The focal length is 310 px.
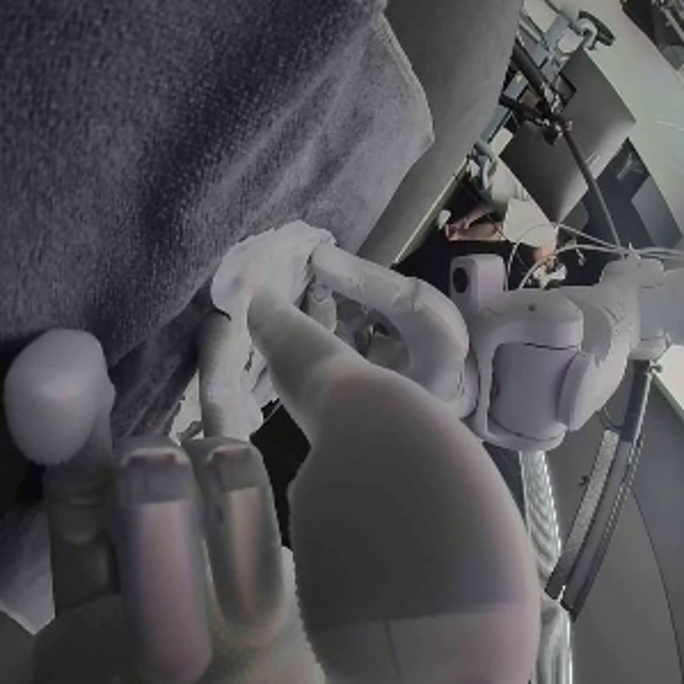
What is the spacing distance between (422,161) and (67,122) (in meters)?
0.31

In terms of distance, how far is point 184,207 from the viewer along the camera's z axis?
2.76 inches

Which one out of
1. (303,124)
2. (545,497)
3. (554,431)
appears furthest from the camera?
(545,497)

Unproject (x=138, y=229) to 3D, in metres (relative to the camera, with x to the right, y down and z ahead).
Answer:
(-0.047, -0.023, 0.062)

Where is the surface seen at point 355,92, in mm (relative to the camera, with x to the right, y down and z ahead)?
(8, -79, 111)

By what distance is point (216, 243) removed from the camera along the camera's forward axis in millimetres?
87

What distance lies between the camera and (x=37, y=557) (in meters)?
0.08

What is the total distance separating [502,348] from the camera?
0.25m

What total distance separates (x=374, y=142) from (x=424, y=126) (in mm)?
82

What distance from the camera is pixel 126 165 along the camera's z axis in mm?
51

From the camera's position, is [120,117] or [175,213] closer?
[120,117]

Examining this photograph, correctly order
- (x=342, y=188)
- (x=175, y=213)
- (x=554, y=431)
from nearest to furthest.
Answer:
1. (x=175, y=213)
2. (x=342, y=188)
3. (x=554, y=431)

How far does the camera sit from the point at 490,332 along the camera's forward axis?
23.7 cm

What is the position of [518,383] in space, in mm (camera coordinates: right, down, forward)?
(149, 22, 241)

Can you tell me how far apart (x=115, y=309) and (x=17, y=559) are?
103 millimetres

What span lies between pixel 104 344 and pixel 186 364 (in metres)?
0.07

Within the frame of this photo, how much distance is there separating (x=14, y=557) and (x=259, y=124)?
0.15 meters

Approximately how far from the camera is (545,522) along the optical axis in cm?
164.4

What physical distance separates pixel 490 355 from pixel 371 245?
170mm

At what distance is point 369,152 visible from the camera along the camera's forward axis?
0.16 meters

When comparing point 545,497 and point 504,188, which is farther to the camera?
point 545,497

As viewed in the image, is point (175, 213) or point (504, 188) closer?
point (175, 213)

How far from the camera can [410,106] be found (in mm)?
164
